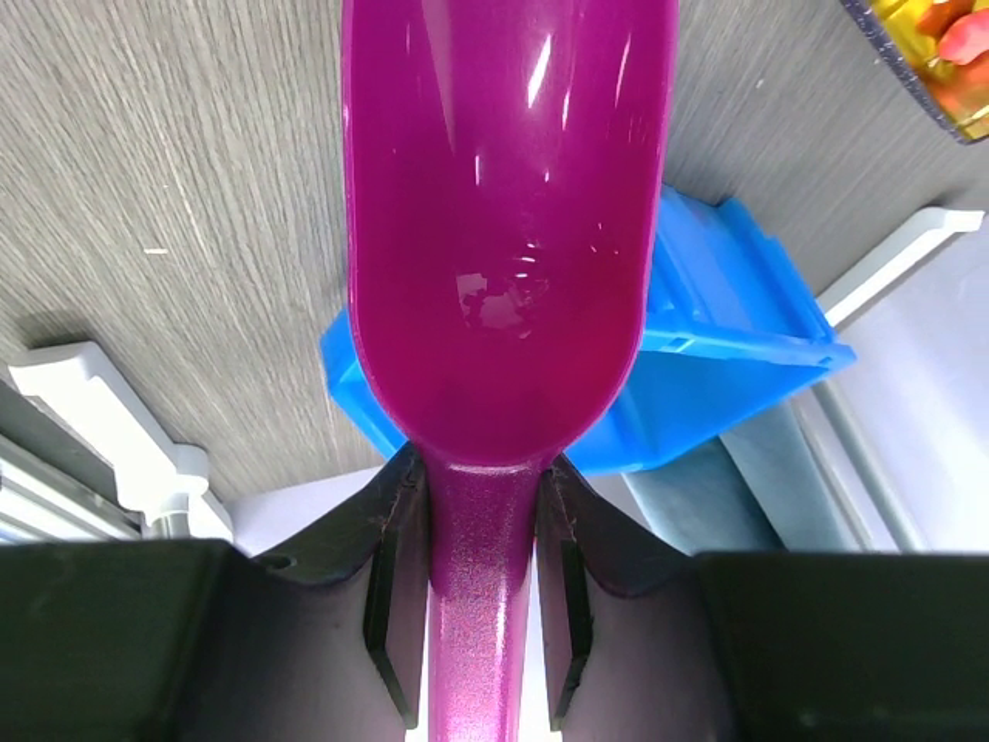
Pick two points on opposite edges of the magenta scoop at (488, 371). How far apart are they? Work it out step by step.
Actual size: about 5.2 cm
Edges: (363, 371), (629, 371)
Apparent size = 629 - 363 = 266 px
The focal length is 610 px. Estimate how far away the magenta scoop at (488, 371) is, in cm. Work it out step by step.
Depth = focal length * actual size / apparent size = 610 * 5.2 / 266 = 11.9 cm
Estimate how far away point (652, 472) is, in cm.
42.0
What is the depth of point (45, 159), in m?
0.206
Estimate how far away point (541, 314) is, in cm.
11.9
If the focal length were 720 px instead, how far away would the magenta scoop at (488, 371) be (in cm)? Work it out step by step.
Depth = focal length * actual size / apparent size = 720 * 5.2 / 266 = 14.1 cm
